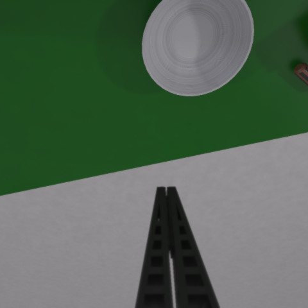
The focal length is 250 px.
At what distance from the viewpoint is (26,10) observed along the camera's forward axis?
0.356 meters

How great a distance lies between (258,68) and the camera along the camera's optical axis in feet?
1.404

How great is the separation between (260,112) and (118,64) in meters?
0.279

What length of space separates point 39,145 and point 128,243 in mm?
2048

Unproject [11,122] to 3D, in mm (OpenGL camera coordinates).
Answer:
(-288, 63, -487)

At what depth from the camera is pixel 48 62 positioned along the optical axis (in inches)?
16.08

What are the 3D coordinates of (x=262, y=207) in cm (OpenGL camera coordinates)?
(84.5, -42.1, -201.7)

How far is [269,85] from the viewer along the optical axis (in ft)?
1.473

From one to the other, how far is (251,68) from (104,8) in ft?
0.833

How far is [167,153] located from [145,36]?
26.4 cm

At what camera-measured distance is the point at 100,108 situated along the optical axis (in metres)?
0.471

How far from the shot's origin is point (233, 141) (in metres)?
0.533

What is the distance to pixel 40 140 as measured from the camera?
518mm

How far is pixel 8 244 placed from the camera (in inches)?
93.80

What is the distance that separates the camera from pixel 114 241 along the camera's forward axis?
2353 millimetres

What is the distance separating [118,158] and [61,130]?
0.449ft

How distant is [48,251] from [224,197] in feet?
6.010

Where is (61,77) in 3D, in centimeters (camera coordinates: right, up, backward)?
(-16.2, 13.3, -42.7)
